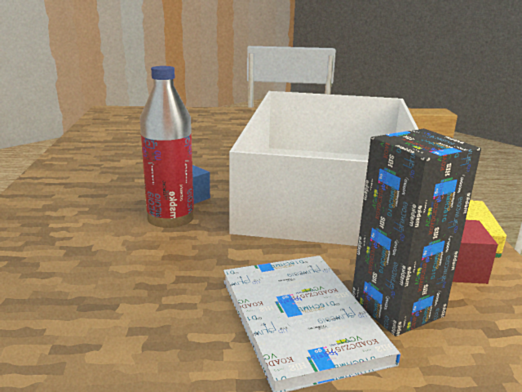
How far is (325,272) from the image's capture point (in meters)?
0.573

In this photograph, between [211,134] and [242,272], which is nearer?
[242,272]

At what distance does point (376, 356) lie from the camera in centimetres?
44.7

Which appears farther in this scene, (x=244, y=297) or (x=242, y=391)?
(x=244, y=297)

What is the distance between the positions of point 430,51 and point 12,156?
334.4 cm

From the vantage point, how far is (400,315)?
19.09 inches

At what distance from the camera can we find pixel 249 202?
2.170ft

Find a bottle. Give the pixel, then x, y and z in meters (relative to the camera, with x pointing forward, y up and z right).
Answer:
(166,153), at (0.652, 0.056, -0.125)

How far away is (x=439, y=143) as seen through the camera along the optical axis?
1.507 ft

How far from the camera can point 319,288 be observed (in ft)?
1.780

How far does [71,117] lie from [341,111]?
10.657 feet

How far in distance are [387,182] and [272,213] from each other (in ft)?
0.742

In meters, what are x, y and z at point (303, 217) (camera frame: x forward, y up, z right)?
(0.658, -0.029, 0.057)

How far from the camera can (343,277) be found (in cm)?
59.3

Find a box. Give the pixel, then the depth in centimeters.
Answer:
[412,226], 44.6 centimeters

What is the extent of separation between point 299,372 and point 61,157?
707mm

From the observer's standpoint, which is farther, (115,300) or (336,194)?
(336,194)

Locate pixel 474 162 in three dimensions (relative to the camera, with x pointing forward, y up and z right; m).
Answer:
(0.453, 0.030, 0.196)

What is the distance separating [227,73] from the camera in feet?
15.423
